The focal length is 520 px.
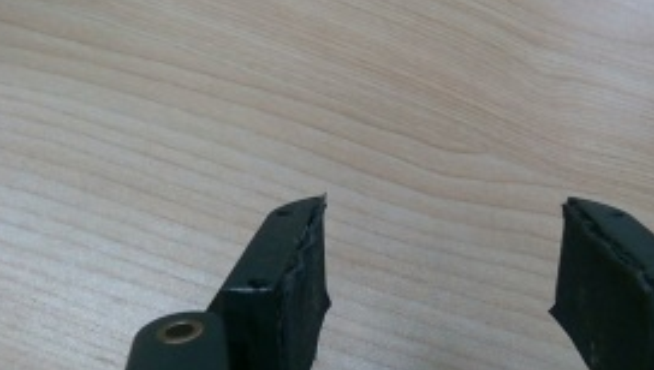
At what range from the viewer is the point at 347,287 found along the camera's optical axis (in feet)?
0.458

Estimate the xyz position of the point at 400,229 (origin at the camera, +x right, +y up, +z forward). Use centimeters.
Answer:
(2.2, -1.3, 15.0)

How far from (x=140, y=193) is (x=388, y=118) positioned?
0.078m

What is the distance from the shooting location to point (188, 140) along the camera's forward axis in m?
0.163

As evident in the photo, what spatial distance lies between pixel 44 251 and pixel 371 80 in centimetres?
10.9

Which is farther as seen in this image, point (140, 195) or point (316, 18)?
point (316, 18)

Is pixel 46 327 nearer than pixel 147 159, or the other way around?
pixel 46 327

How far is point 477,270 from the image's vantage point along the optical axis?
0.471 feet

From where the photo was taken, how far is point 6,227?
0.146 m

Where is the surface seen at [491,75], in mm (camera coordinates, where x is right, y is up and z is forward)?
(60, 40, 186)

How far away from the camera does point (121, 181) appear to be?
0.508ft

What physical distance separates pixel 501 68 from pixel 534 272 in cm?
8.2

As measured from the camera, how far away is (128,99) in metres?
0.171

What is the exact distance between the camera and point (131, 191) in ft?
0.502

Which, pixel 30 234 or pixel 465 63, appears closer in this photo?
pixel 30 234

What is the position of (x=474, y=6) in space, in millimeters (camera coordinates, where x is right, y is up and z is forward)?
(60, 73, 208)

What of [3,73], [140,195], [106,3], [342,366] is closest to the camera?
[342,366]

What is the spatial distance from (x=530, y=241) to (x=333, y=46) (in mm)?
96

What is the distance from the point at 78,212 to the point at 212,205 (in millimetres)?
34

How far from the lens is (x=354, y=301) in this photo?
0.137 m

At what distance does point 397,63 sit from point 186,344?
0.469ft

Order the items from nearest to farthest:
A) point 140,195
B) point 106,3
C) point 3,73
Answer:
point 140,195 < point 3,73 < point 106,3

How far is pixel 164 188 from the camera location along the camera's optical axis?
6.06 inches
